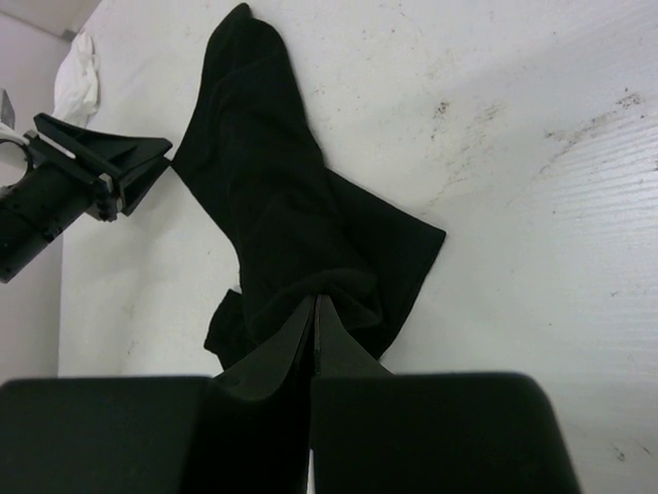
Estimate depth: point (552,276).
0.207 m.

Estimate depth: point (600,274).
0.194 m.

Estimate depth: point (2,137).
0.377 m.

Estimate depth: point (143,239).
0.507 m.

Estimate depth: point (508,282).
0.221 m.

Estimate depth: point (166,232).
0.471 m.

